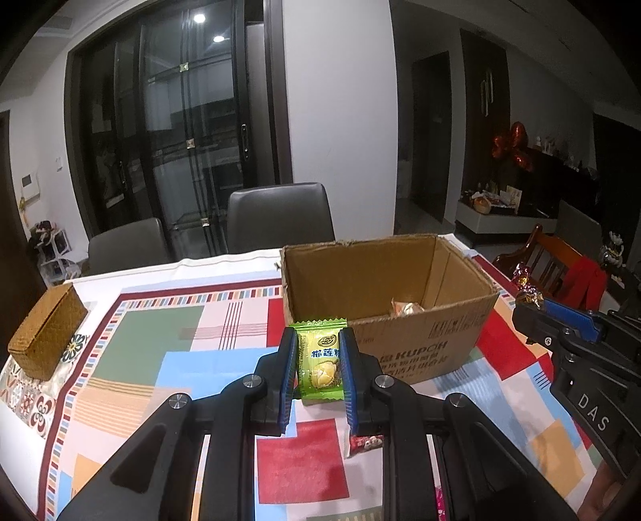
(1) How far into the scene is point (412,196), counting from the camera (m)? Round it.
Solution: 3.3 metres.
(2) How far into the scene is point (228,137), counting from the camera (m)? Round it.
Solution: 1.2 metres.
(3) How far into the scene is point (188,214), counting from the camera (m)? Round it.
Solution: 1.4 metres.
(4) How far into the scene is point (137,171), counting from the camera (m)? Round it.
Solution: 1.2 metres.
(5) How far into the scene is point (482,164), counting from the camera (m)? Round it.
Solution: 1.9 metres.
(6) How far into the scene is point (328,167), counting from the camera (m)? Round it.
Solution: 1.2 metres.
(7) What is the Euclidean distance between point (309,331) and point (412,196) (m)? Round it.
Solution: 3.7 metres.
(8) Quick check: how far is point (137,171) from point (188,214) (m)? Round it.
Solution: 0.5 metres.
